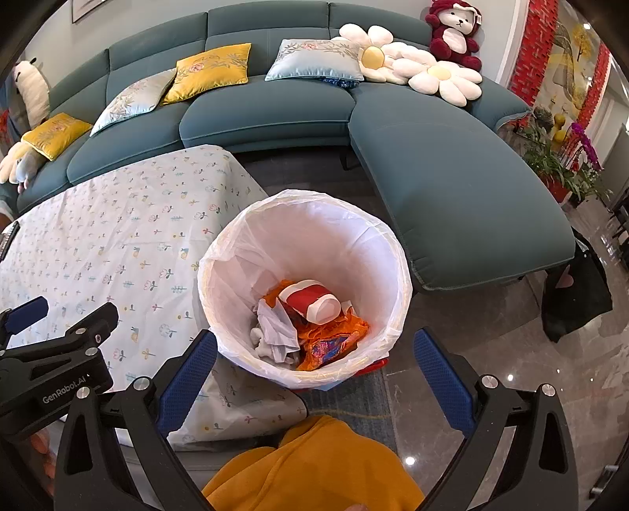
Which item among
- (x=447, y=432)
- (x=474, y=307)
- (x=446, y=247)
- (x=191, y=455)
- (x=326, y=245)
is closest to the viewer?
(x=191, y=455)

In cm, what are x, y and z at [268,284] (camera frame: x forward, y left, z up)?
(43.3, 8.5, -3.7)

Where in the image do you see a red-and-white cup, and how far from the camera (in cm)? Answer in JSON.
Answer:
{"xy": [315, 300], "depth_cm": 37.5}

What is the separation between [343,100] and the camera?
0.815 meters

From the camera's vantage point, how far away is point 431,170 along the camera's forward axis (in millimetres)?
534

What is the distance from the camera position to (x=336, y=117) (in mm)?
837

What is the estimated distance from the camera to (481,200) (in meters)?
0.490

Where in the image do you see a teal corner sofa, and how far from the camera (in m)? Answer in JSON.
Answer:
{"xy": [451, 176], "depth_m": 0.525}

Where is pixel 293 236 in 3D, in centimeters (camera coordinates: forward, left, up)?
(39.1, 3.7, 4.5)

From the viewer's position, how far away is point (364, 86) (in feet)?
2.947

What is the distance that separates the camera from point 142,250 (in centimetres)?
31.2

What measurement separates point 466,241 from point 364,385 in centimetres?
47.1

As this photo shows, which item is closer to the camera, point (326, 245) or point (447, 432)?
point (326, 245)

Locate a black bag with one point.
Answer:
(578, 290)

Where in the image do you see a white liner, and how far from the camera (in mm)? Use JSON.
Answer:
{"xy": [315, 204], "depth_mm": 350}

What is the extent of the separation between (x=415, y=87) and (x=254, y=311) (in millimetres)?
1245

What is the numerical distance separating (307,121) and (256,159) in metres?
0.423

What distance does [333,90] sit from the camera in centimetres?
82.7

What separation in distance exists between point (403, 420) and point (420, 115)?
102.6cm

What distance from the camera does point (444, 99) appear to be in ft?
2.966
